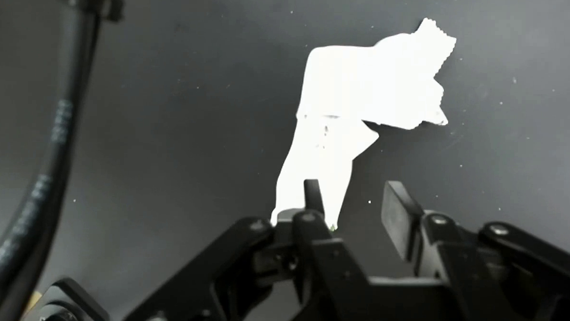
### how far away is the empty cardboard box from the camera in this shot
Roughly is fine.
not in this picture

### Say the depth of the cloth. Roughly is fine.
roughly 29 cm

